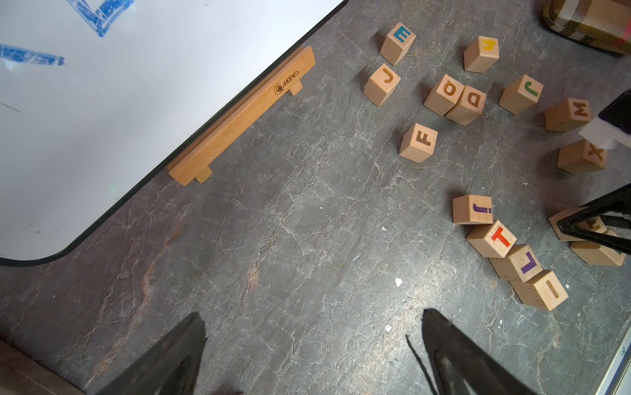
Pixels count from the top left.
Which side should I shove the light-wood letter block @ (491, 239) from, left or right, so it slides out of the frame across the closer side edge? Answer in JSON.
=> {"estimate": "left"}
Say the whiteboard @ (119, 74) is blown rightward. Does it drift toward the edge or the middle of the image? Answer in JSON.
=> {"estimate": "the middle"}
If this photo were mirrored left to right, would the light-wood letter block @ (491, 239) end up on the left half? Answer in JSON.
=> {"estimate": "yes"}
